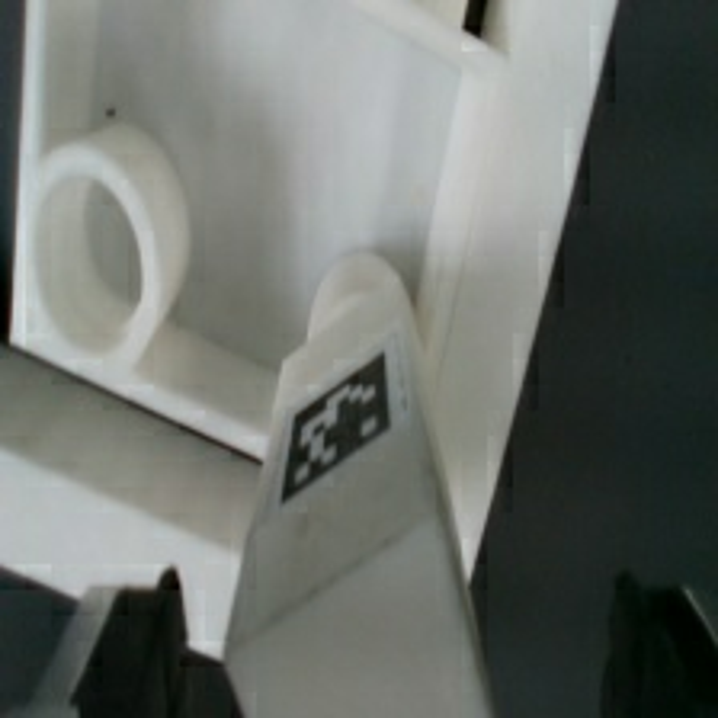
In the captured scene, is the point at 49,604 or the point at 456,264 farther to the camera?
the point at 49,604

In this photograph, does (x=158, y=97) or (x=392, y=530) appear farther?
(x=158, y=97)

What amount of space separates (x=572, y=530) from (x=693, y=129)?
7.7 centimetres

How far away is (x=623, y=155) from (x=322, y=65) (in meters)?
0.086

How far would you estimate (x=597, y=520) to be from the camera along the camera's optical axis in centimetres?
16.7

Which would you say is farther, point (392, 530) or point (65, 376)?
point (65, 376)

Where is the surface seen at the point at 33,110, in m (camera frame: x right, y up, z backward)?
(-0.071, 0.029, -0.109)

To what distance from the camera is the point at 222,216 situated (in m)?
0.140

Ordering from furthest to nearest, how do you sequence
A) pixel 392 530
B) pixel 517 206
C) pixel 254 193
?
pixel 254 193
pixel 517 206
pixel 392 530

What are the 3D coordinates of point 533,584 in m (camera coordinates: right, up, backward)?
(0.057, -0.044, -0.171)

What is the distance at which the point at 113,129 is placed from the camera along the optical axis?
0.417 ft

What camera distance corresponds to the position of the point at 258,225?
14.1 centimetres

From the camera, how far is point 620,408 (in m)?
0.160

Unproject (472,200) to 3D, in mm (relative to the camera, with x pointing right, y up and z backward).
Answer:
(25, 20, -116)

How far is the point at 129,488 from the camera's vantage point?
13.2cm

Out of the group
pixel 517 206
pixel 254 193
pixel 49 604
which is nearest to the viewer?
pixel 517 206

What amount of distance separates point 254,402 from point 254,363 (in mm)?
13

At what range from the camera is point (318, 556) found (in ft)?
0.228

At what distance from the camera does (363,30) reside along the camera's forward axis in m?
0.132

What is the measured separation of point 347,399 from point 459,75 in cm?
6.8

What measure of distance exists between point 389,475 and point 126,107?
0.101 m

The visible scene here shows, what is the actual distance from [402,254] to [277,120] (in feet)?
0.131

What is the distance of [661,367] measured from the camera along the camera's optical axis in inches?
6.19
